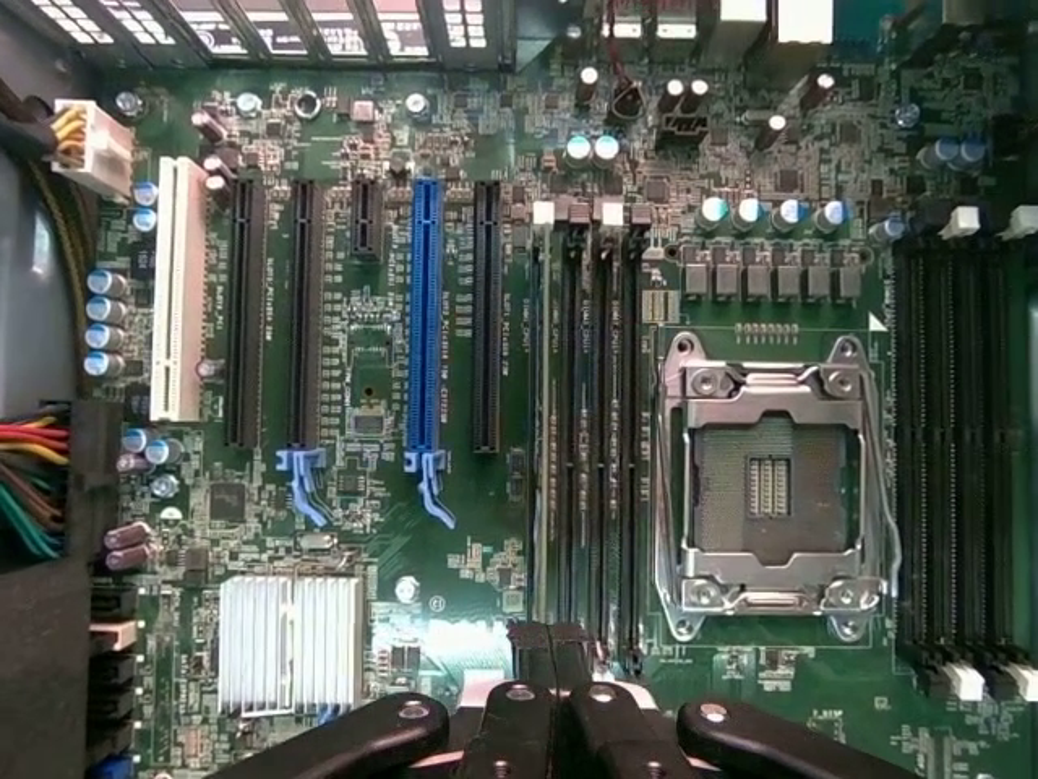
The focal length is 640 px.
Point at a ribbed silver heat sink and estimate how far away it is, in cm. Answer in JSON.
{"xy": [291, 643], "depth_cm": 20.5}
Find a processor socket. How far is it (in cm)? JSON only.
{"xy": [771, 481], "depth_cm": 21.5}
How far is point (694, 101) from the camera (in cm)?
21.3
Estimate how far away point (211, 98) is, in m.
0.221
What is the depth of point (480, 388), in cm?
21.4
